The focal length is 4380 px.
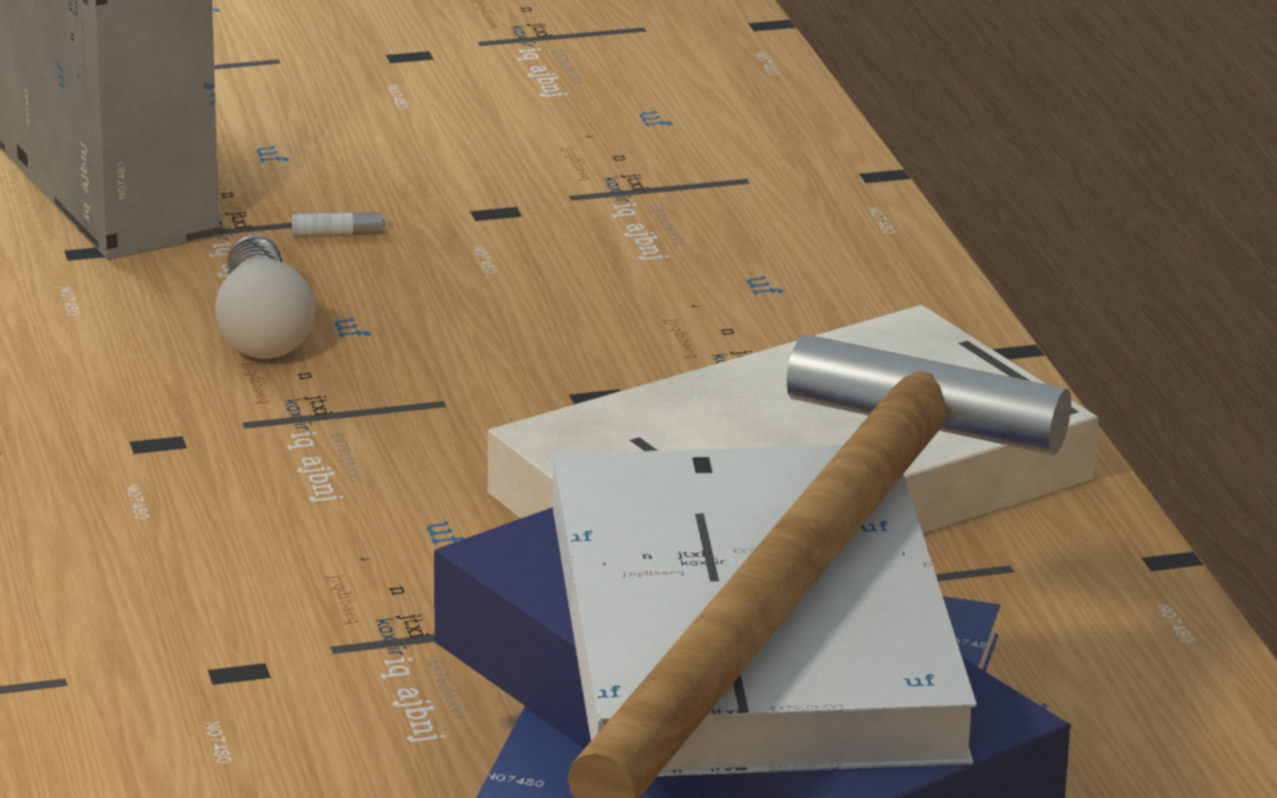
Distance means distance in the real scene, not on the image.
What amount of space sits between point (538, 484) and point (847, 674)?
1.080ft

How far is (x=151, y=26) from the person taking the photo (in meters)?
2.07

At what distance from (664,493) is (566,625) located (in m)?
0.07

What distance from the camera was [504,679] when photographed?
1678 millimetres

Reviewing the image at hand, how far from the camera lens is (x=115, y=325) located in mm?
2048

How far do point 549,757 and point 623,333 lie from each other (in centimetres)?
44.1

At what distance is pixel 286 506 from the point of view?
1897 mm

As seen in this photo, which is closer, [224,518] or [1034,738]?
[1034,738]

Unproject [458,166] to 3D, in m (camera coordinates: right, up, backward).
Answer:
(-0.091, 0.118, -2.213)

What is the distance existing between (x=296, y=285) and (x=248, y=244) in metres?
0.06

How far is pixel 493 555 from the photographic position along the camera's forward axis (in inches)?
66.50

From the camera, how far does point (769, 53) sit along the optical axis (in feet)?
7.71

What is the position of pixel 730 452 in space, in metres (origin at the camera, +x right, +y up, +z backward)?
(0.036, -0.021, -1.714)

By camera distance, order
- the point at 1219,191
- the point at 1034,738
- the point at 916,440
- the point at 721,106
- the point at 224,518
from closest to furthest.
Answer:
the point at 1034,738
the point at 916,440
the point at 224,518
the point at 721,106
the point at 1219,191

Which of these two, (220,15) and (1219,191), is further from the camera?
(1219,191)

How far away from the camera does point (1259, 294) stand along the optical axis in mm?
4207

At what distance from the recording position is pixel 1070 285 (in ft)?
13.84
